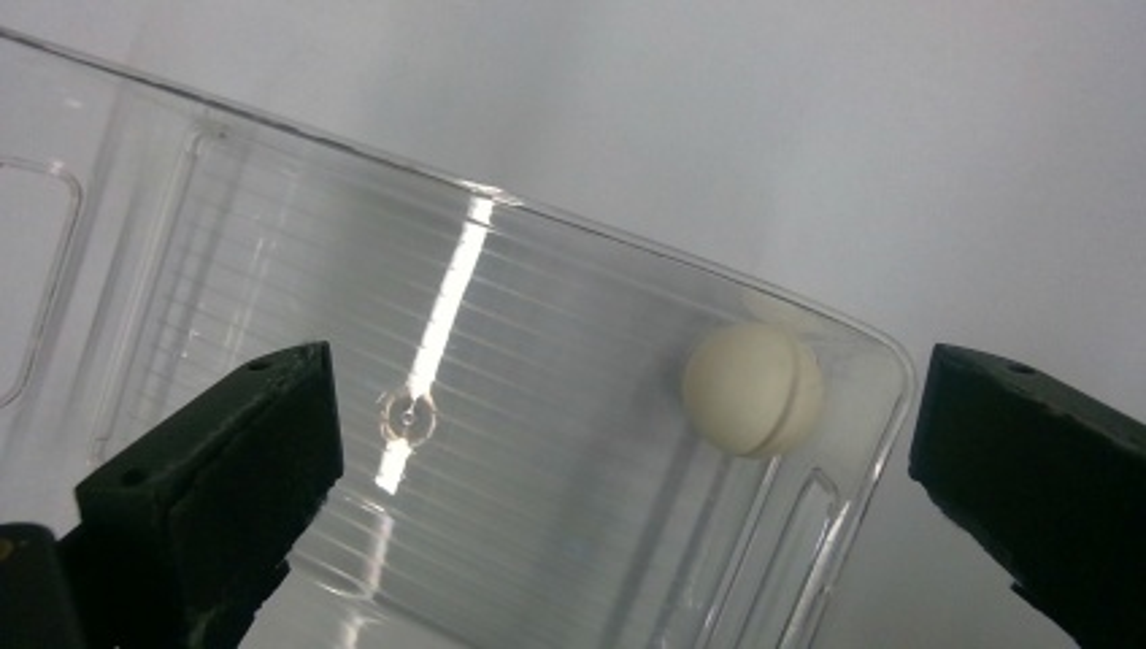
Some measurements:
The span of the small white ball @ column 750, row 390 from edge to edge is 4 cm.
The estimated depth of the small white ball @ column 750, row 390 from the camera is 16 cm.
